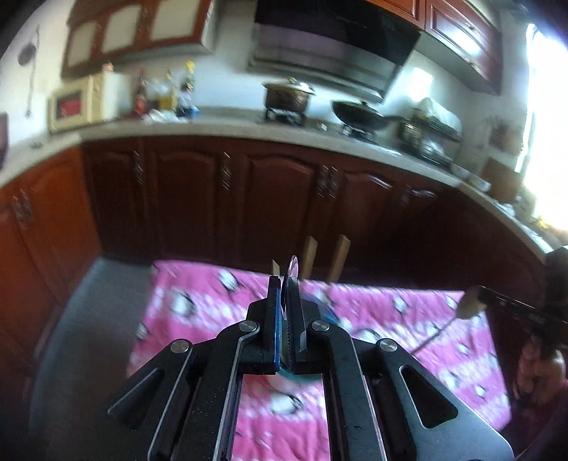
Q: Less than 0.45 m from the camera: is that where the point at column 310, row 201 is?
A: Nope.
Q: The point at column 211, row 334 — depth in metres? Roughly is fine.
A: 0.34
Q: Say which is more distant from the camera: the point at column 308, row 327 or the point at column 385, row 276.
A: point at column 385, row 276
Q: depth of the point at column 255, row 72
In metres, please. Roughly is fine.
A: 1.03
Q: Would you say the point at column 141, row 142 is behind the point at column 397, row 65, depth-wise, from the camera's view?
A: Nope.
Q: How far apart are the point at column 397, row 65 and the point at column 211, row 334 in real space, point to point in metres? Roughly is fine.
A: 1.51
